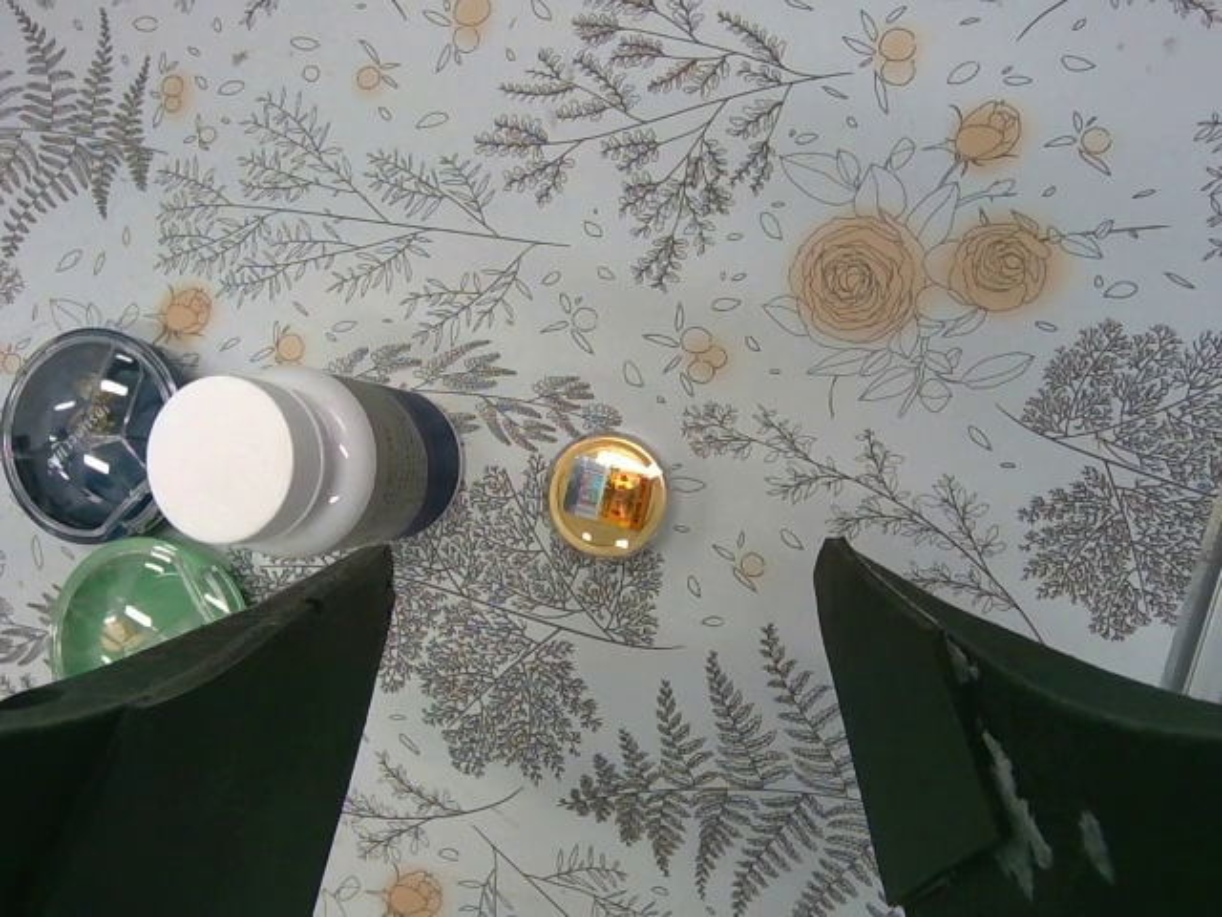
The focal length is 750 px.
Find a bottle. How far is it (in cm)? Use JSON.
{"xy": [287, 463], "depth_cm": 16.6}
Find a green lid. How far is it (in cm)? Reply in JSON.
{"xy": [138, 593], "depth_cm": 25.9}
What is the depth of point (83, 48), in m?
0.279
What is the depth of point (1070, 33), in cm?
21.5
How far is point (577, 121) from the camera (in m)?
0.243
